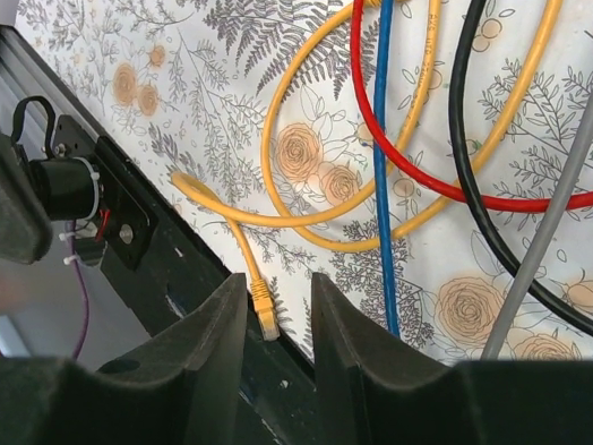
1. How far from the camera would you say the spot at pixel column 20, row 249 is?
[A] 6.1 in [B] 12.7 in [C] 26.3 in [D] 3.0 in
[A] 6.1 in
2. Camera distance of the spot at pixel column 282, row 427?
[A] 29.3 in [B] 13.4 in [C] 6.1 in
[B] 13.4 in
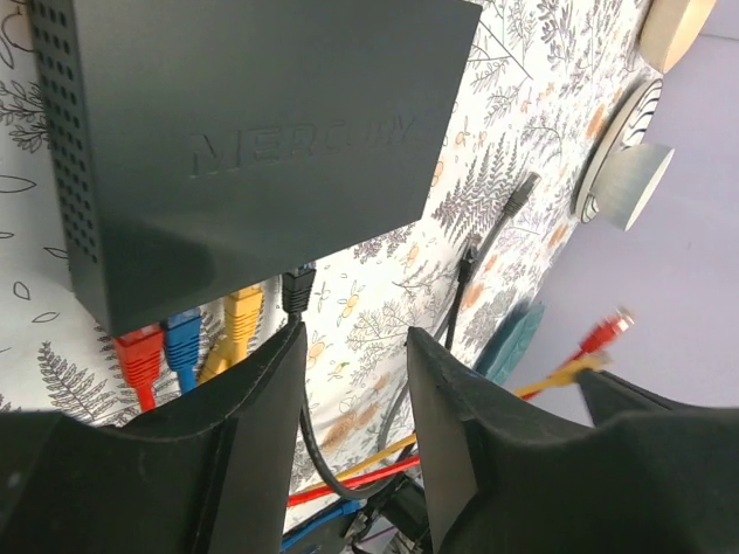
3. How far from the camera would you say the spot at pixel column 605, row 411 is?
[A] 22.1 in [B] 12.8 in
[B] 12.8 in
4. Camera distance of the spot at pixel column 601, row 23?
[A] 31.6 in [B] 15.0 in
[B] 15.0 in
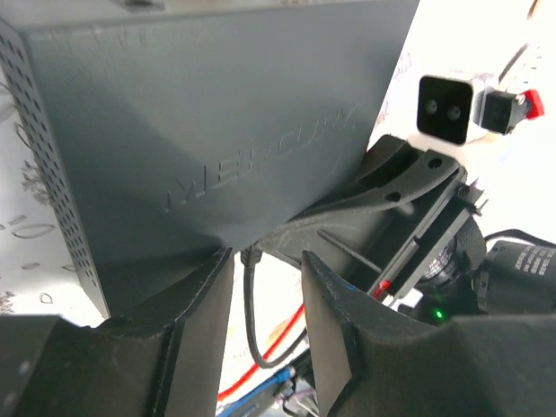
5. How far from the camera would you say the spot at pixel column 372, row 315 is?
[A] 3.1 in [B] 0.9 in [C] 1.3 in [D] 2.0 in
[A] 3.1 in
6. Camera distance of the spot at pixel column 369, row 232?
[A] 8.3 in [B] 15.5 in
[A] 8.3 in
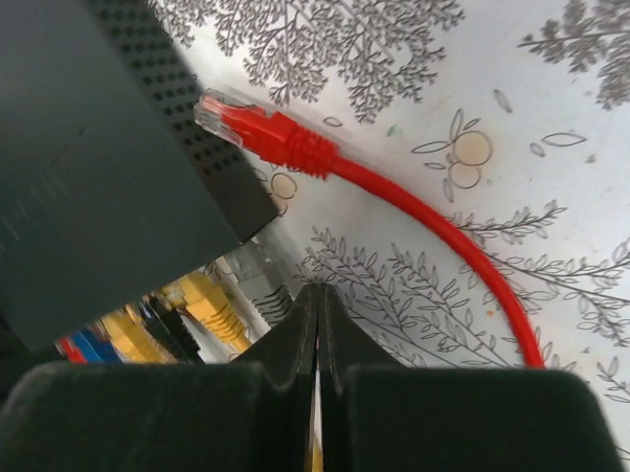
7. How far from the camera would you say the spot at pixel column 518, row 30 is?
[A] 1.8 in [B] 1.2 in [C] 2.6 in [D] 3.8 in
[D] 3.8 in
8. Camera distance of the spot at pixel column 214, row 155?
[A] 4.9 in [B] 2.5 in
[A] 4.9 in
